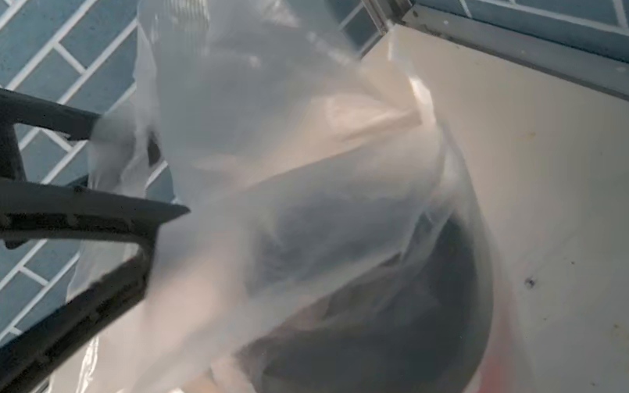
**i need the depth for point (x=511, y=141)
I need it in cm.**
40.1

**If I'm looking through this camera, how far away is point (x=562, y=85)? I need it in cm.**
40.4

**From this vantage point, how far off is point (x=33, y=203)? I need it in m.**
0.114

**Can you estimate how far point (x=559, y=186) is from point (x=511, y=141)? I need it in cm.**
4.9

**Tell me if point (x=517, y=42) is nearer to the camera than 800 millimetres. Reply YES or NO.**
YES

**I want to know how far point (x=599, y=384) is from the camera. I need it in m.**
0.297

